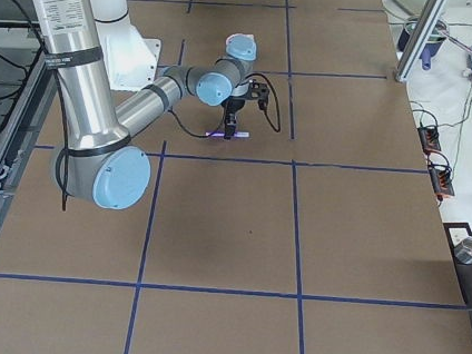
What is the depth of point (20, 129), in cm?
237.0
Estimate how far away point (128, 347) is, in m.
0.939
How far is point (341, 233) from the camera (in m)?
1.107
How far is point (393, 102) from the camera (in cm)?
139.0
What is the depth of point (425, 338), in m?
0.950
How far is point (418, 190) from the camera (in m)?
1.183
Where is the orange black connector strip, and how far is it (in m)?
(442, 177), 1.280 m
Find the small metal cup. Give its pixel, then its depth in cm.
(469, 251), 108.7 cm
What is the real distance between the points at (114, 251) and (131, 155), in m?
0.442
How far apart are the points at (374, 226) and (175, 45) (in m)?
0.964
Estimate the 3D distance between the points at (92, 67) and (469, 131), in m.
1.338
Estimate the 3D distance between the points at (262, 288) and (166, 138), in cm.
55.4
